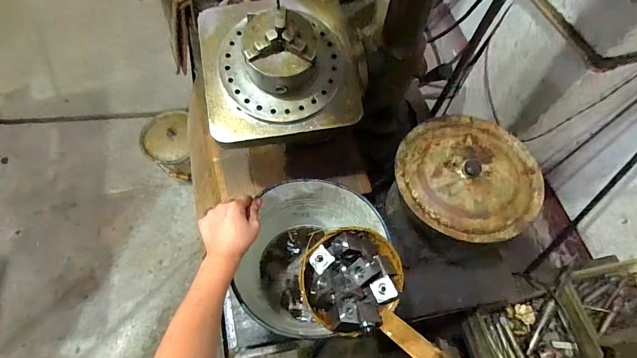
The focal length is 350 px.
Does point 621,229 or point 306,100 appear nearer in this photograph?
point 306,100

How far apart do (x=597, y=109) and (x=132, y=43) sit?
1962mm

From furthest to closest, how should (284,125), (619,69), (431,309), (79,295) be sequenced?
(79,295)
(619,69)
(431,309)
(284,125)

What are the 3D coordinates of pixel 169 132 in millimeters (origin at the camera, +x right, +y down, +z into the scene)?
(-612, -186, 1378)

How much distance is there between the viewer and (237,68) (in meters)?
0.596

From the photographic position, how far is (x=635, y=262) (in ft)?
3.234

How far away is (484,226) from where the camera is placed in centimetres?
60.4

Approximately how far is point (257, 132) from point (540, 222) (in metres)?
1.296

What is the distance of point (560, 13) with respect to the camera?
2.940 ft

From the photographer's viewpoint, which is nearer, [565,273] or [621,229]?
[565,273]

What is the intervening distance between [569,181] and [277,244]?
116.5 cm

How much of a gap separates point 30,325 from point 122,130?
3.064 ft

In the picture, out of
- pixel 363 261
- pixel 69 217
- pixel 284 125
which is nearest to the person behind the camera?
pixel 363 261

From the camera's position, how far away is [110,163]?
1.621 m

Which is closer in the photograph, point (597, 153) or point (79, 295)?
point (597, 153)

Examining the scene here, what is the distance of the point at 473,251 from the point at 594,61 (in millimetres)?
533

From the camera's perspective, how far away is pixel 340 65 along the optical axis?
0.616 metres

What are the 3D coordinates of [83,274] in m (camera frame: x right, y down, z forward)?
(-0.970, 0.395, 1.351)

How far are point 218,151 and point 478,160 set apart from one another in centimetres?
52.8

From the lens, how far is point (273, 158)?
0.775 metres

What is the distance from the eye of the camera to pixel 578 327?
872 millimetres

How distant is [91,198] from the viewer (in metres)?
1.503

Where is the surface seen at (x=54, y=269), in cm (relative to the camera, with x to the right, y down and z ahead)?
(-110.1, 37.8, 135.7)
